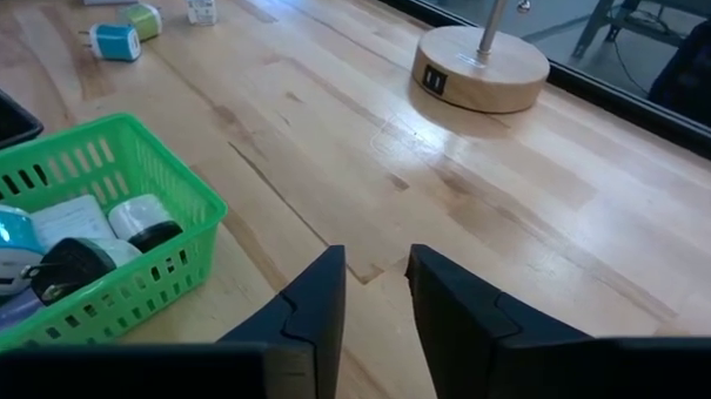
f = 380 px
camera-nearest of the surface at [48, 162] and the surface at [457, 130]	the surface at [48, 162]
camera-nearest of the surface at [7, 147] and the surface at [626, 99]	the surface at [7, 147]
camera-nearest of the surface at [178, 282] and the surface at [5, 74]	the surface at [178, 282]
